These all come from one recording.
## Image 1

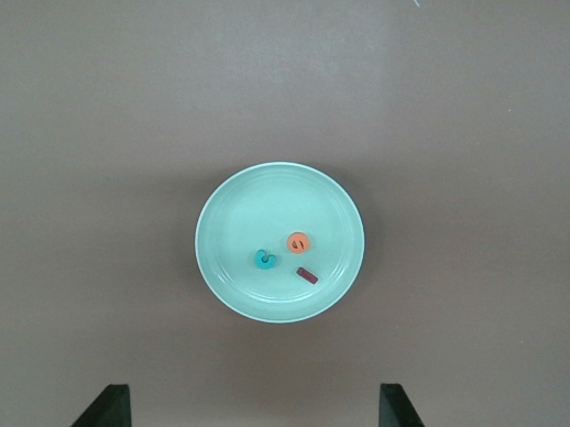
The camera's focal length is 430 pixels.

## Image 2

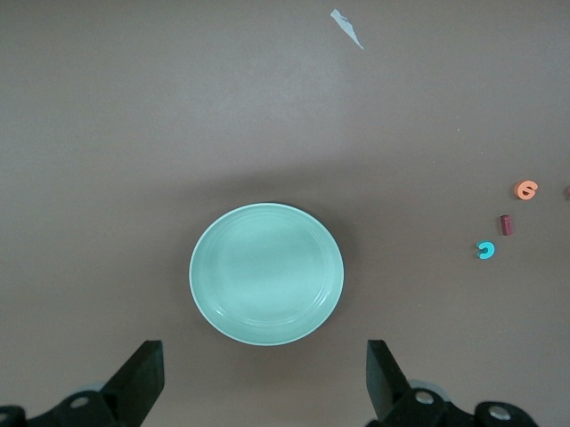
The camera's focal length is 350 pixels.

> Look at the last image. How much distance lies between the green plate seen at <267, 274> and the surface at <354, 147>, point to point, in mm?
201 millimeters
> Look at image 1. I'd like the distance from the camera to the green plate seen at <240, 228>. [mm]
It's 512 millimeters away.
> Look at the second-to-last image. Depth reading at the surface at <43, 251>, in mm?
It's about 517 millimeters away.
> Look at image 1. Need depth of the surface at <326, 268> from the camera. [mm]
I'd estimate 524 millimeters.
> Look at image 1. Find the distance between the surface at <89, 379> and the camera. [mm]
The depth is 560 millimeters.
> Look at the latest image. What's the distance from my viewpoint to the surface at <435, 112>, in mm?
Its depth is about 426 millimeters.
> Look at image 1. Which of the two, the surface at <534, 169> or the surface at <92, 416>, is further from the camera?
The surface at <534, 169> is the more distant one.
